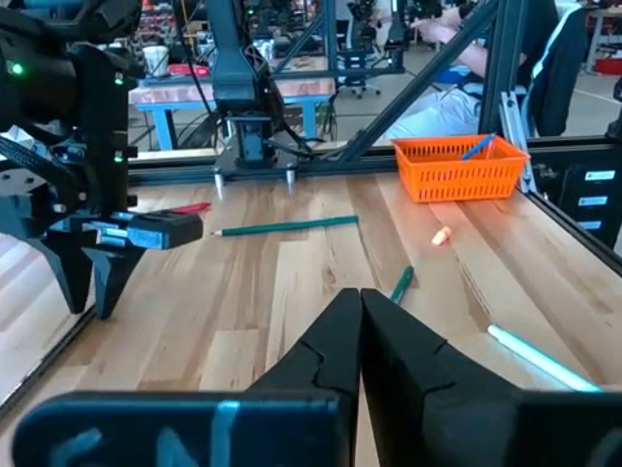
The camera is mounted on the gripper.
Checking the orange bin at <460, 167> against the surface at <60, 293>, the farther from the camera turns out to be the orange bin at <460, 167>.
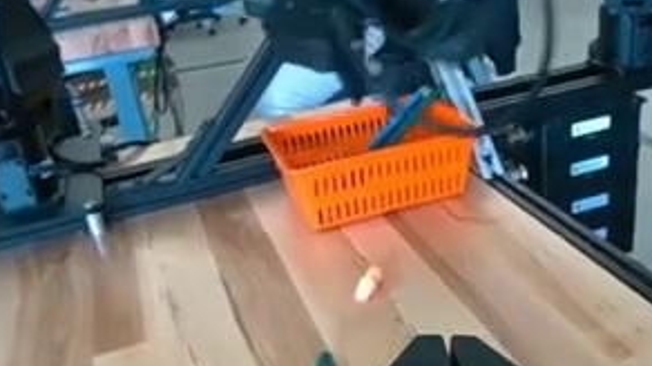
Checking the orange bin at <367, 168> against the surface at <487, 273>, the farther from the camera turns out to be the orange bin at <367, 168>.
